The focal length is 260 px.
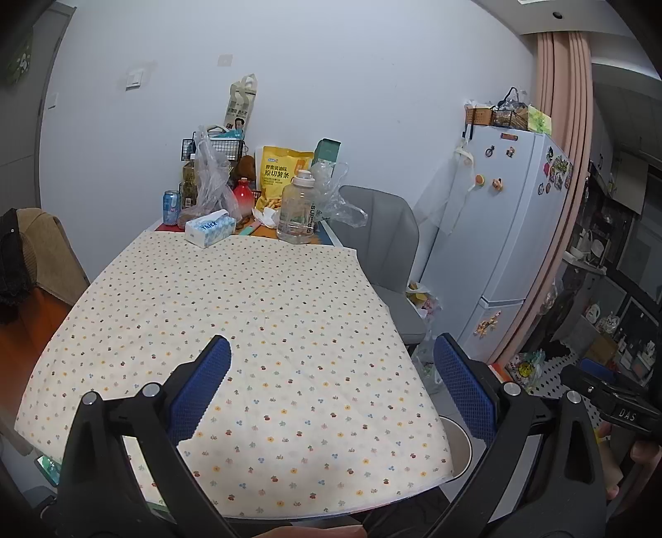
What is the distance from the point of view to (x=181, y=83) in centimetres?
79.9

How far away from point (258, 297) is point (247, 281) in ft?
0.214

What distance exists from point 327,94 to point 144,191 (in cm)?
101.0

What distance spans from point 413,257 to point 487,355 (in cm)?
85.1

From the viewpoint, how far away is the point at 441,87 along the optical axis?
1.046m

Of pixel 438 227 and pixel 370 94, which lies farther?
pixel 438 227

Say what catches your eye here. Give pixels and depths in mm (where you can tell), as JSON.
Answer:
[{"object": "clear water jug", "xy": [296, 207]}, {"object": "bin", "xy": [457, 443]}, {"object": "can", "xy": [171, 207], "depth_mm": 704}, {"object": "tissue box", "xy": [209, 228], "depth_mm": 638}, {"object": "crumpled white tissue", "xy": [267, 216], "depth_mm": 912}, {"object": "yellow snack bag", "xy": [281, 174], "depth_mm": 922}]

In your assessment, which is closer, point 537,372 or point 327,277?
point 327,277

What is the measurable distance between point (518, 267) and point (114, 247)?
7.078 ft

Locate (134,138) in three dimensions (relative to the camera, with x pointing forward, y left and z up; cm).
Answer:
(84.9, 96.1, 62.3)

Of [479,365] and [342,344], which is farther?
[342,344]

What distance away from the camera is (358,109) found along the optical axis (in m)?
1.056

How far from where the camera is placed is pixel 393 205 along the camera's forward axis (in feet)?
4.079

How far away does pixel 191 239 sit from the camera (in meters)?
0.647

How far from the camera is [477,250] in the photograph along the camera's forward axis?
1.137 m

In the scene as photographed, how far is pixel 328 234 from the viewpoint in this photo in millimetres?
967

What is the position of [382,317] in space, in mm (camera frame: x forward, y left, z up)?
(542, -113, -113)

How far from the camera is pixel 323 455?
246mm
